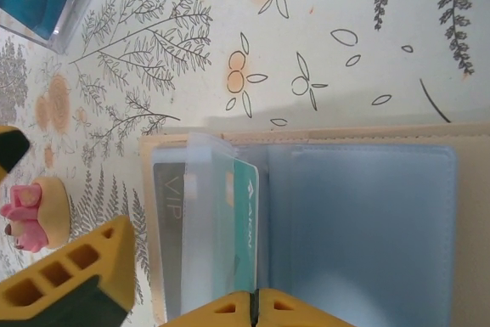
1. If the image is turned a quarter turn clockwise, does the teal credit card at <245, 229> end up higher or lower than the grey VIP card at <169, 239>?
Lower
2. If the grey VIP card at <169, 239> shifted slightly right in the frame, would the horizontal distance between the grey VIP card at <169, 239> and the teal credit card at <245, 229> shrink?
Yes
